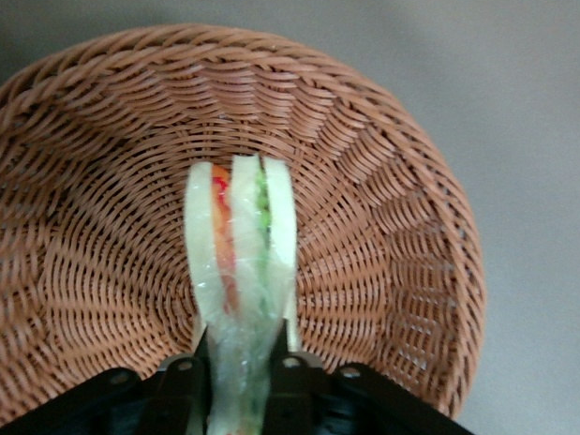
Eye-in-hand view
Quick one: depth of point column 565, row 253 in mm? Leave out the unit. 253
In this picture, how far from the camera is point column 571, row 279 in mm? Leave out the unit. 257
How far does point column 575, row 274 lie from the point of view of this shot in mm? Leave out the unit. 257
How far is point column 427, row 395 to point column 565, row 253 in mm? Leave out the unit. 147
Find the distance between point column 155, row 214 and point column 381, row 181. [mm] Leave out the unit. 133
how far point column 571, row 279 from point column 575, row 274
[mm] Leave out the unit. 5
